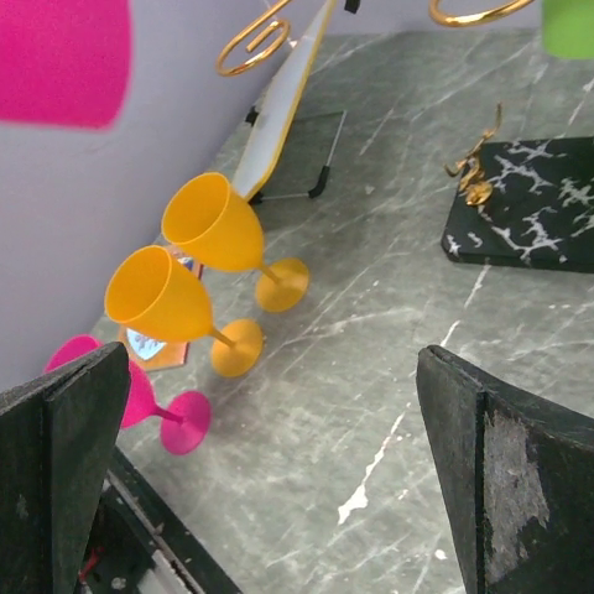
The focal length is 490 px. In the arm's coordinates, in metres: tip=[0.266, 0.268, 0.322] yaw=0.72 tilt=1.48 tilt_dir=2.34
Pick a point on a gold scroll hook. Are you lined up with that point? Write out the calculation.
Gold scroll hook: pixel (266, 55)
Where the gripper would land, going straight down: (491, 506)
Gap right in the picture ≈ -0.025 m
Gap up in the picture ≈ 0.210 m
Picture right, in the arm's axes = (cos(yaw), sin(yaw)) = (cos(0.72), sin(0.72)) = (0.752, 0.659)
Picture up, in the arm's axes = (-sin(yaw), cos(yaw)) = (-0.659, 0.752)
Move = gap right × picture right + gap up × picture up = -0.025 × (0.752, 0.659) + 0.210 × (-0.659, 0.752) = (-0.157, 0.141) m
Goal = tip + move = (0.266, 0.268) + (-0.157, 0.141) = (0.109, 0.409) m
Length of the move = √((-0.157)² + 0.141²) = 0.211 m
Lined up (within 0.02 m)? 0.211 ≥ 0.02, so no
